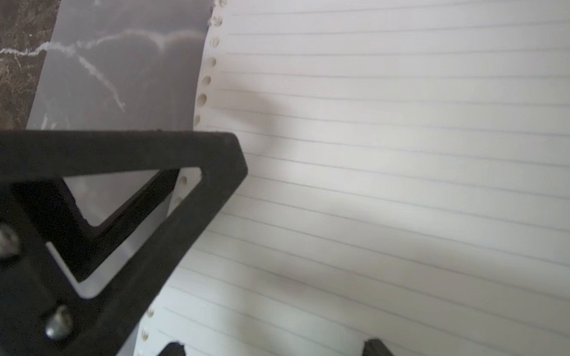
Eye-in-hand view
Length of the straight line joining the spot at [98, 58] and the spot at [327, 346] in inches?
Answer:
8.8
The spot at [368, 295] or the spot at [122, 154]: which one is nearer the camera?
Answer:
spot at [122, 154]
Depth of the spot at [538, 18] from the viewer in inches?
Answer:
4.1
